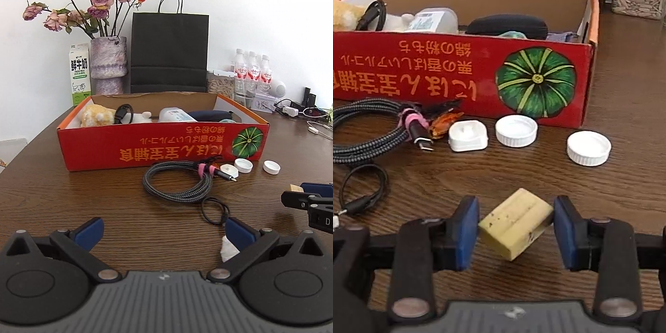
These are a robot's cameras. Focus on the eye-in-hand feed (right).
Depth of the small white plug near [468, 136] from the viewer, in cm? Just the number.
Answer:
25.2
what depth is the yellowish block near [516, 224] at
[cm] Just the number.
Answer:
14.1
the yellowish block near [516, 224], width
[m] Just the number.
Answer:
0.022
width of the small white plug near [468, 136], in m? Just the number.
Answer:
0.028
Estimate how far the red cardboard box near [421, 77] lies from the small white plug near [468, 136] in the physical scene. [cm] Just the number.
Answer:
6.8
